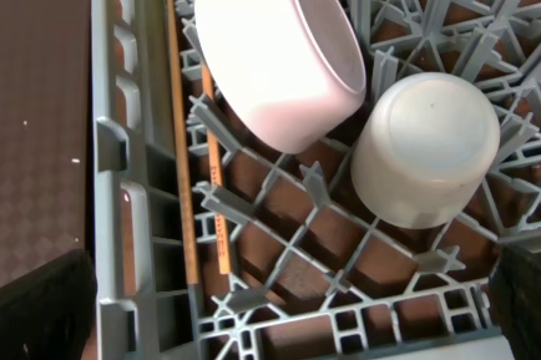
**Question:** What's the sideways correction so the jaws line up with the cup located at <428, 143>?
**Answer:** Right 6.3cm.

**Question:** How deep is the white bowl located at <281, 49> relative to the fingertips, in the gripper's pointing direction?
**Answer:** Approx. 11.7cm.

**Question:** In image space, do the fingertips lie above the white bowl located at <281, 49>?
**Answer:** No.

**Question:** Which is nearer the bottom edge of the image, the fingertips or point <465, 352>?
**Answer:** Point <465, 352>.

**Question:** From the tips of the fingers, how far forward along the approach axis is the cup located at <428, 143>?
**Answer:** Approx. 9.2cm.

